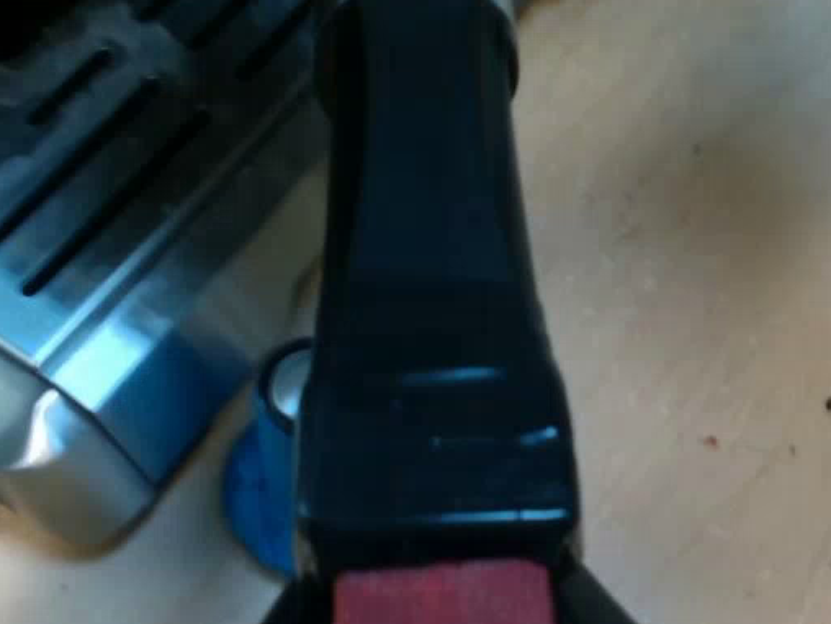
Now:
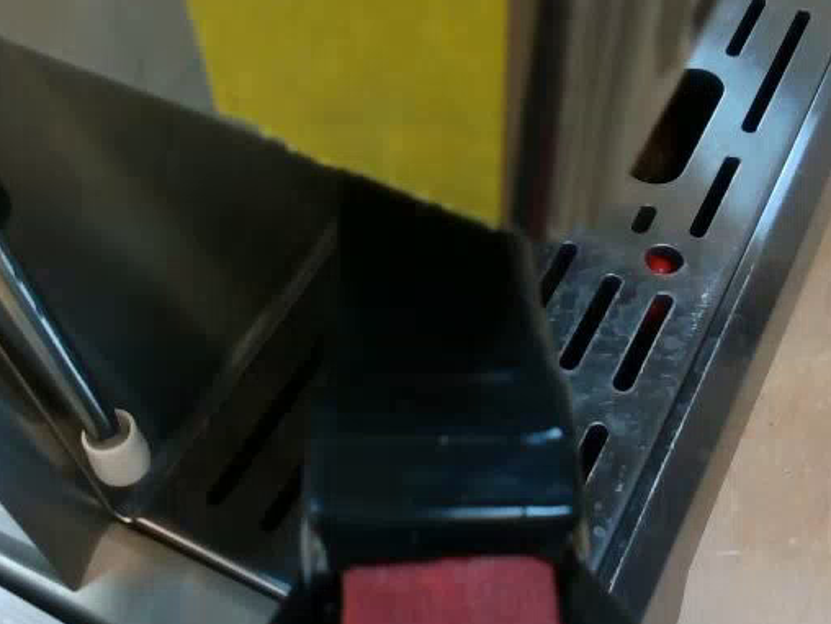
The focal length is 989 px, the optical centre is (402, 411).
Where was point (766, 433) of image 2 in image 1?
hidden
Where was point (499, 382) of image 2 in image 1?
moved
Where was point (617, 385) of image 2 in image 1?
[243, 75]
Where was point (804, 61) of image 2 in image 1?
out of view
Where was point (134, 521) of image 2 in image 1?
out of view
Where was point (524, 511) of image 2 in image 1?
moved
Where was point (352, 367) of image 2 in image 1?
moved
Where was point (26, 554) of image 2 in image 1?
out of view
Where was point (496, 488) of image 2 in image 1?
moved
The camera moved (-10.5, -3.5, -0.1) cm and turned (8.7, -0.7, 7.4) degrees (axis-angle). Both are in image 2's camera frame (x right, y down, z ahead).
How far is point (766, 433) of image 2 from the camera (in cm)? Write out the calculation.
Match in image 1: hidden, so can't triangulate
Estimated depth: about 32.5 cm
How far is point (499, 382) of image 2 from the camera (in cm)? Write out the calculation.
Match in image 1: it moved, so can't triangulate
Estimated depth: about 9.7 cm
